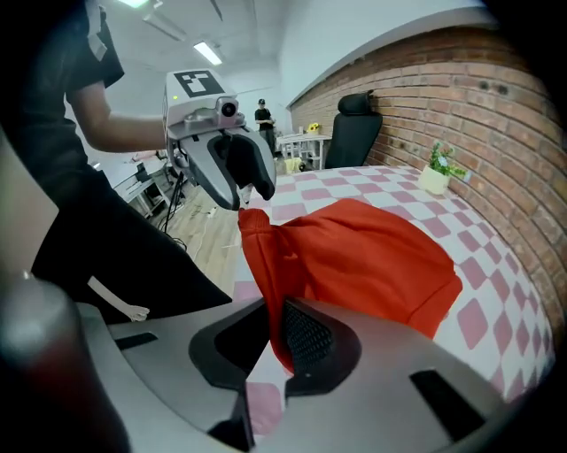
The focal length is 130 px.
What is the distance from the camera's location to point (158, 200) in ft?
8.257

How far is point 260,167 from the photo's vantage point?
0.480 feet

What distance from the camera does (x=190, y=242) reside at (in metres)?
1.555

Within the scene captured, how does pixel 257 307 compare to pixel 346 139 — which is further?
pixel 346 139

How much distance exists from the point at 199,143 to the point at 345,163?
1.002 m

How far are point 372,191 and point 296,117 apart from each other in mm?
3394

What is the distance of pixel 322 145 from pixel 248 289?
5.612ft

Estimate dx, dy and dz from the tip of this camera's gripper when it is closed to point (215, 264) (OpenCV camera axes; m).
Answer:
(-0.632, 0.274, 1.146)

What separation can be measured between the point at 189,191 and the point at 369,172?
153.55 inches

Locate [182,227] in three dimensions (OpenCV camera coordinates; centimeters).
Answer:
(-152.7, -6.2, 185.4)

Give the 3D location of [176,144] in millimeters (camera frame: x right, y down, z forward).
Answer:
(-123, -105, 119)

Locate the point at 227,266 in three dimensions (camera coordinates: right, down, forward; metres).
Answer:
(-0.497, 0.337, 1.211)

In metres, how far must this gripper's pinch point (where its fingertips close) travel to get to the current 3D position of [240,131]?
0.195

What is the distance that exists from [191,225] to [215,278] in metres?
1.181

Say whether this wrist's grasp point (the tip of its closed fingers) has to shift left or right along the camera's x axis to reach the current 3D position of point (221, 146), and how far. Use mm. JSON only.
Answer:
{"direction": "left", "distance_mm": 64}

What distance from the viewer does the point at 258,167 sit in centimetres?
14.9

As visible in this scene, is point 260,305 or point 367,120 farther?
point 367,120

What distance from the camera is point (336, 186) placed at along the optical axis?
38.5 cm

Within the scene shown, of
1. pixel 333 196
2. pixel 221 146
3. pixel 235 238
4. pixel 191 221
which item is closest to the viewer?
pixel 221 146

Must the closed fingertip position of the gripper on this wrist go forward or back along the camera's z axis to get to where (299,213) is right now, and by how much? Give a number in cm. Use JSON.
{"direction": "forward", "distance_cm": 20.1}

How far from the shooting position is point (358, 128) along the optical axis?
0.666 metres

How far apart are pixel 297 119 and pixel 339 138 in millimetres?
2533

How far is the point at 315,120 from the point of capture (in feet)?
5.207

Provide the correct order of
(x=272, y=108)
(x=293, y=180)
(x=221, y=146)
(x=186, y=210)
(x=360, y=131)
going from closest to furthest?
(x=221, y=146)
(x=293, y=180)
(x=360, y=131)
(x=186, y=210)
(x=272, y=108)

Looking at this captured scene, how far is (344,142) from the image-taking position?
2.706 ft

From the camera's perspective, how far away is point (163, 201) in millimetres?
2640

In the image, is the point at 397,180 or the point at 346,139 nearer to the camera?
the point at 397,180
